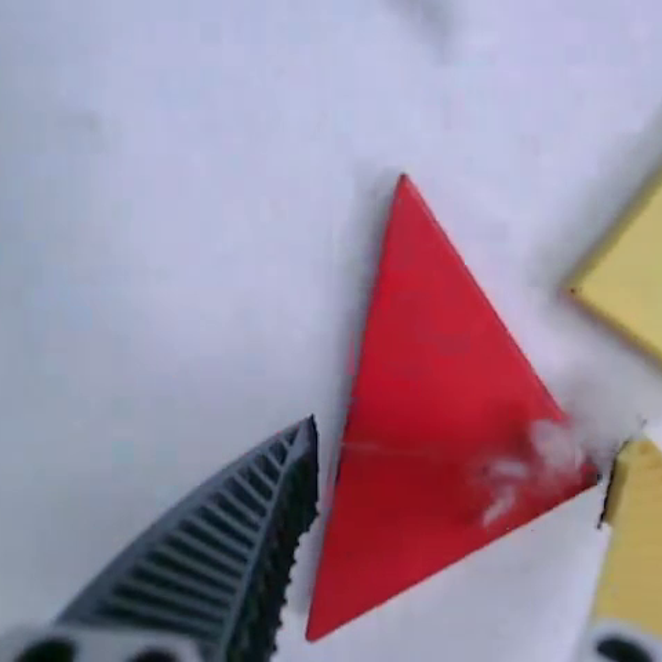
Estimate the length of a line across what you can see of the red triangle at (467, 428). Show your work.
True size ~ 4.7 cm
Opposite edges: (349, 406), (590, 452)
Apparent size = sqrt((590 - 349)**2 + (452 - 406)**2) = 245 px
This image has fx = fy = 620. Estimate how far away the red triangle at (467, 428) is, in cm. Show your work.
Distance = focal length * true size / apparent size = 620 * 4.7 / 245 = 11.9 cm
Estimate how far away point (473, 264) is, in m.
0.117
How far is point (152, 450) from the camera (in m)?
0.132
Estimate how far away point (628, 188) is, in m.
0.112
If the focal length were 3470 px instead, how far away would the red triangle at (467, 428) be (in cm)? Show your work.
Distance = focal length * true size / apparent size = 3470 * 4.7 / 245 = 66.6 cm
